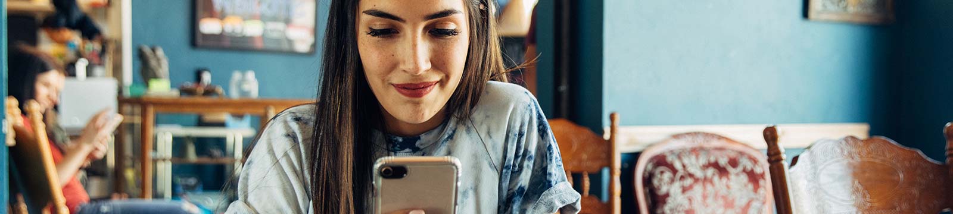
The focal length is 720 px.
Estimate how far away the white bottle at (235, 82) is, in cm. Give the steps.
Edge pixels: (236, 70), (233, 98)
True size ~ 17.2 cm
Size in the image = sqrt((236 - 233)**2 + (98 - 70)**2) = 28 px
Depth = focal length * true size / size in the image = 720 * 17.2 / 28 = 442.3 cm
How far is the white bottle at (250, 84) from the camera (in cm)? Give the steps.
Edge pixels: (250, 70), (251, 98)
True size ~ 16.8 cm
Size in the image = sqrt((251 - 250)**2 + (98 - 70)**2) = 28 px
Depth = focal length * true size / size in the image = 720 * 16.8 / 28 = 432.0 cm
